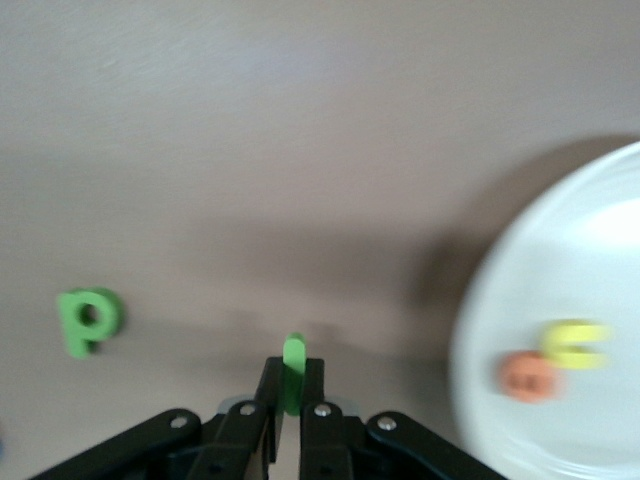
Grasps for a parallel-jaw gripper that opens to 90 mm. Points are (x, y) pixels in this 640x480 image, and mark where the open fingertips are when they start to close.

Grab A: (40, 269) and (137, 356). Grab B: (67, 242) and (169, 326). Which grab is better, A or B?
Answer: A

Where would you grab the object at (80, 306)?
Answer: [[46, 322], [146, 318]]

